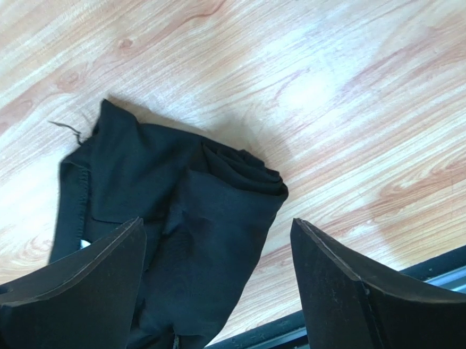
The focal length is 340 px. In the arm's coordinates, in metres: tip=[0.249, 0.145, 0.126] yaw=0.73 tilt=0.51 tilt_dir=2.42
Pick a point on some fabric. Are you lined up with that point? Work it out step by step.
Fabric: at (149, 171)
Where the gripper would land: (228, 164)
Error right in the image ≈ -0.058 m
Error up in the image ≈ -0.010 m
Image right, in the arm's axes = (cos(yaw), sin(yaw)) = (cos(0.73), sin(0.73)) = (0.745, 0.667)
Image up, in the arm's axes = (-sin(yaw), cos(yaw)) = (-0.667, 0.745)
Move = error right × image right + error up × image up = -0.058 × (0.745, 0.667) + (-0.010) × (-0.667, 0.745) = (-0.037, -0.046) m
Goal = tip + move = (0.249, 0.145) + (-0.037, -0.046) = (0.212, 0.099) m
Distance to move = √((-0.037)² + (-0.046)²) = 0.059 m
Lined up (within 0.02 m)? 0.059 ≥ 0.02, so no
